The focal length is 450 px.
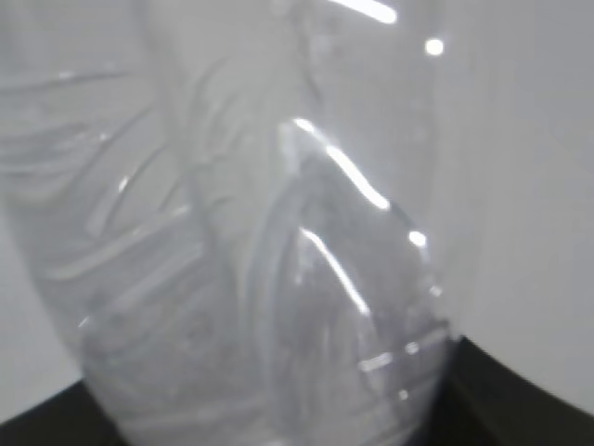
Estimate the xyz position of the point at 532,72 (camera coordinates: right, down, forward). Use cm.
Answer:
(16.2, -9.4, 31.9)

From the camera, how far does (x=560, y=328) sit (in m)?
0.278

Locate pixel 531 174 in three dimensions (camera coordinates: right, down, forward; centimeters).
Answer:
(15.4, -2.2, 30.4)

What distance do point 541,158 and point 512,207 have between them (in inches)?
1.50

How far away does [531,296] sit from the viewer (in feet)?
0.944

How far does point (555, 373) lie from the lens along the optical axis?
0.274m

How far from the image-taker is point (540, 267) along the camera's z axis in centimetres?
29.0

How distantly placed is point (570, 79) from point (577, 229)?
0.338ft

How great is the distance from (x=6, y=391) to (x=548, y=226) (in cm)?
37.5

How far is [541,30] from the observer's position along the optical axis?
1.061 feet

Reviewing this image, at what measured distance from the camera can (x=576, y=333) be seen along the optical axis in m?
0.274

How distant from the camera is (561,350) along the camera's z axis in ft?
0.906

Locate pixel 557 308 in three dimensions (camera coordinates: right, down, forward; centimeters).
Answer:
(15.8, 6.2, 28.1)

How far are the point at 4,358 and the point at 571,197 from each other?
38.9 cm

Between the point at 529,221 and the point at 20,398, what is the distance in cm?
35.7

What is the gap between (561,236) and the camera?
29.0 cm

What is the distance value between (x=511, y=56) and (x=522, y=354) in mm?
202

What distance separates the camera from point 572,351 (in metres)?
0.274
